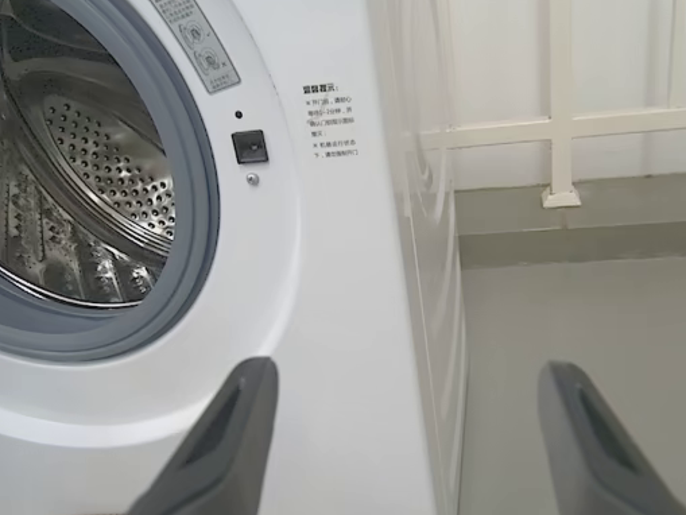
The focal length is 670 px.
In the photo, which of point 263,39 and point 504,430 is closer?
point 263,39

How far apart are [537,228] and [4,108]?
838mm

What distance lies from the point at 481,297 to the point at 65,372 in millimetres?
734

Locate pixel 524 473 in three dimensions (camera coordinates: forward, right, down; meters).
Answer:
(0.752, 0.209, 0.251)

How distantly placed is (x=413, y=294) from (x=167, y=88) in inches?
8.49

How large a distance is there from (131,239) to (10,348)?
1.061 feet

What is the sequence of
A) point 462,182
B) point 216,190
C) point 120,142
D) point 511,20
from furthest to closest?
point 462,182 > point 511,20 > point 120,142 > point 216,190

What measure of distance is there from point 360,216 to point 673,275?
0.859 meters

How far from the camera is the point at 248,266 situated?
0.491 m

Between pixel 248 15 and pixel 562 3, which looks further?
pixel 562 3

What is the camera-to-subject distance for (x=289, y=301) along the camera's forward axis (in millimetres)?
480

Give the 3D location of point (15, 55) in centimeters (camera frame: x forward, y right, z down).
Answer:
(76.8, -36.6, -22.4)

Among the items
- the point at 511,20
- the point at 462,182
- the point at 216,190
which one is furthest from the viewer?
the point at 462,182

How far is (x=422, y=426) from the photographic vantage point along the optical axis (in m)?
0.506

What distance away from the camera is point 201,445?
0.085 metres

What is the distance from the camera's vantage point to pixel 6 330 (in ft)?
1.870

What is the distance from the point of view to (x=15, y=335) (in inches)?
22.42

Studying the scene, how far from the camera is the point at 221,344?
52.9 cm

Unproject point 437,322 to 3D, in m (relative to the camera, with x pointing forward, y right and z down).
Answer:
(0.592, 0.084, 0.060)

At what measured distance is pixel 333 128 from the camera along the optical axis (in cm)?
41.2

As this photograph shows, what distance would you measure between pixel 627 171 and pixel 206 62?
110.6 centimetres

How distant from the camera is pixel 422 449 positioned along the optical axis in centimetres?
51.5

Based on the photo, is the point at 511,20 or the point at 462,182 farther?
the point at 462,182
